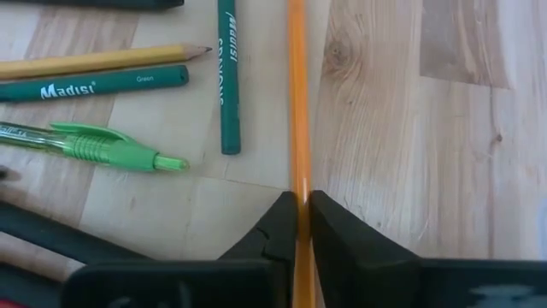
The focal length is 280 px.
### When the yellow pencil at (120, 59) and the orange pencil at (304, 269) are slid together sideways, which edge of the orange pencil at (304, 269) makes contact, left or right?
A) right
B) left
B

### If the orange pencil at (304, 269) were pushed straight toward the yellow pencil at (120, 59), which way would it move from the camera's view, left or right?
A) right
B) left
B

### Viewed upside down, would the green pen at (91, 144) look higher in the photo than the orange pencil at (304, 269)?
A) no
B) yes
A

### If a level laser beam moves upward across the image from its bottom, which of the orange pencil at (304, 269) or the yellow pencil at (120, 59) does it cross first?
A) the yellow pencil
B) the orange pencil
B

### Splitting the photo into two halves along a vertical line through the gripper, is the green pen at (91, 144) missing from the left or right part?
A) left
B) right
B

### Reading the image line by line, starting at the top like a page of text, which of the yellow pencil at (120, 59) or the green pen at (91, 144) comes later?
A) the green pen
B) the yellow pencil
A

